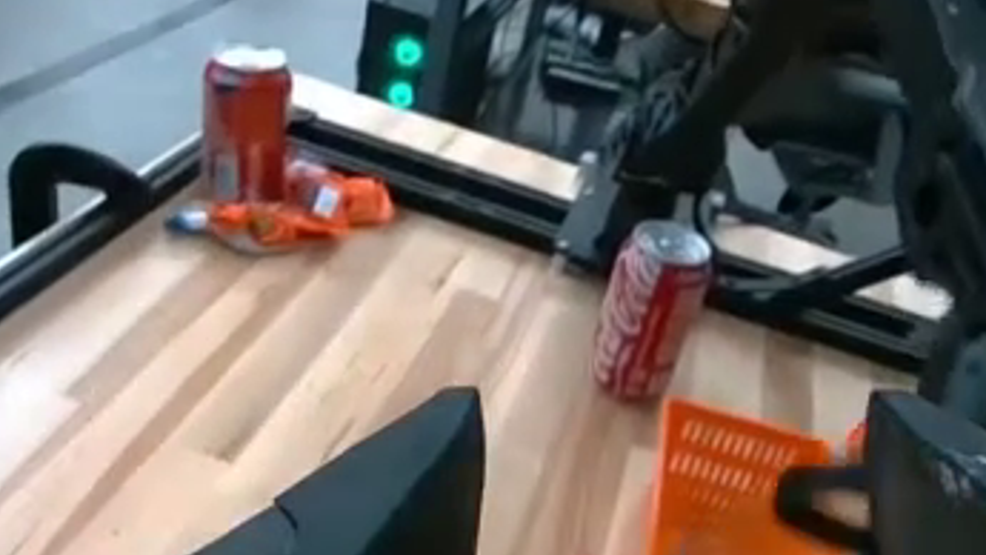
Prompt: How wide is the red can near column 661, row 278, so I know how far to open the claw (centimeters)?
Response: 6.2cm

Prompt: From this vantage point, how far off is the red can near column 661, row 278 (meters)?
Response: 0.624m

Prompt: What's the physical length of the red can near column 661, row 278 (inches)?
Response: 5.2in

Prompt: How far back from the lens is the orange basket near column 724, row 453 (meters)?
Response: 0.617m

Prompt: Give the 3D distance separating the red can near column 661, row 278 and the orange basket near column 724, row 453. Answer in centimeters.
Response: 12.3cm

